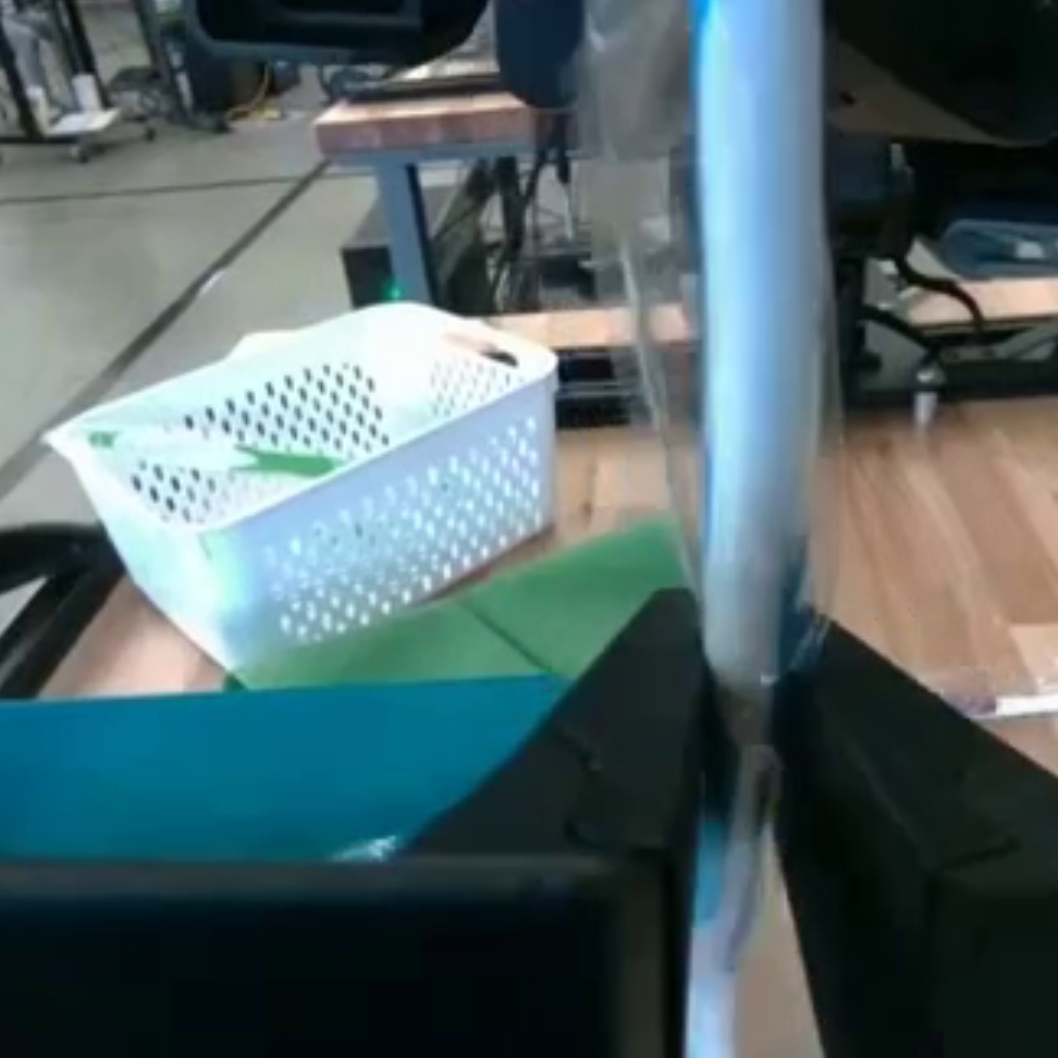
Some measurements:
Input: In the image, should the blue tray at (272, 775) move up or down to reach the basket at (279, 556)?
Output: Up.
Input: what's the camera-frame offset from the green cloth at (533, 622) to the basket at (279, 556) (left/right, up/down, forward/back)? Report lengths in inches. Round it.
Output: Left: 4 in, up: 1 in, back: 1 in.
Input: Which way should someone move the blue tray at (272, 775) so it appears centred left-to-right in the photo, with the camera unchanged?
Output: Right.
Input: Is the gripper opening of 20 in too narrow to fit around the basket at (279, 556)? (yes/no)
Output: No.
